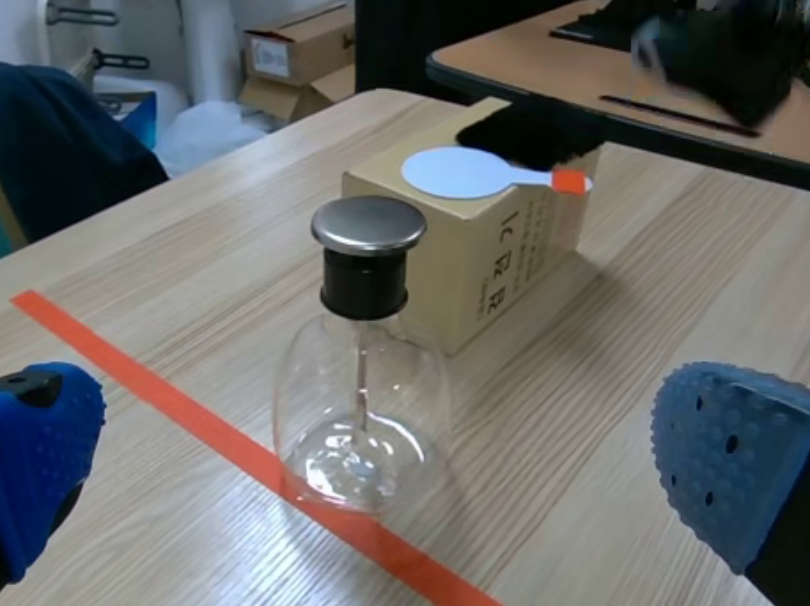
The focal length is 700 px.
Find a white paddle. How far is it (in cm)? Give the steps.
Position in the image: (458, 174)
Edges: (403, 172), (580, 172)
Size in pixels = 580 - 403 = 177 px
Physical size: about 11.6 cm
Depth = focal length * physical size / size in pixels = 700 * 11.6 / 177 = 45.9 cm
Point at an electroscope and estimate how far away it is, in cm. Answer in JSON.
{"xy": [360, 378], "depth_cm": 32.8}
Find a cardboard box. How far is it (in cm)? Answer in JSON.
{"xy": [506, 263], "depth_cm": 45.7}
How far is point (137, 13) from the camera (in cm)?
249.4
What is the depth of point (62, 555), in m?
0.35
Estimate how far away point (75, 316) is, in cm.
51.0
